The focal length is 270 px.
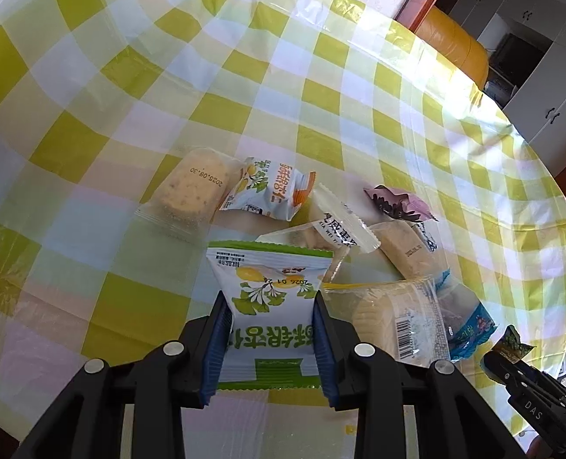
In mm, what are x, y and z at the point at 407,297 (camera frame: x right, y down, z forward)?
(82, 44, 159)

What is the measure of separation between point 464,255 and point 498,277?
0.337ft

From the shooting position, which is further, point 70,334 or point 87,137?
point 87,137

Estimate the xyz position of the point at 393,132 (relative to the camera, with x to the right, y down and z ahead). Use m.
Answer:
(0.170, -0.148, 0.368)

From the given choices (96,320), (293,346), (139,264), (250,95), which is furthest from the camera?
(250,95)

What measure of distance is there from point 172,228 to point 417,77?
0.499 metres

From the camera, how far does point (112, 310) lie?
5.08 inches

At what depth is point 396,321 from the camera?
14.7cm

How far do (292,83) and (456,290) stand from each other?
1.057 feet

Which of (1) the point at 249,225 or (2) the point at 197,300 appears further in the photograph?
(1) the point at 249,225

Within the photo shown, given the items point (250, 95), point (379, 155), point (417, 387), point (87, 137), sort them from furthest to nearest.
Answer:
1. point (379, 155)
2. point (250, 95)
3. point (87, 137)
4. point (417, 387)

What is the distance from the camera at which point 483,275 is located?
0.292 meters

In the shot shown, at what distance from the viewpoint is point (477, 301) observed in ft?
0.617

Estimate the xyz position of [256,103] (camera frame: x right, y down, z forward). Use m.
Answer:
(-0.029, -0.146, 0.286)

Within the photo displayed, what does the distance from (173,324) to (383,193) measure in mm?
222

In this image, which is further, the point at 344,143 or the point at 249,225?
the point at 344,143

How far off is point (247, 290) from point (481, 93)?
64.8cm

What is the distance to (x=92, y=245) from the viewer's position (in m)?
0.143

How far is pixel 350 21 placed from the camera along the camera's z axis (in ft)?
1.154

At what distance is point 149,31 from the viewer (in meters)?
0.220

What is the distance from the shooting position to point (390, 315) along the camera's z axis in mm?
148

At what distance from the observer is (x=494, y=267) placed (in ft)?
1.037

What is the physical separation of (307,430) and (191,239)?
0.147 m
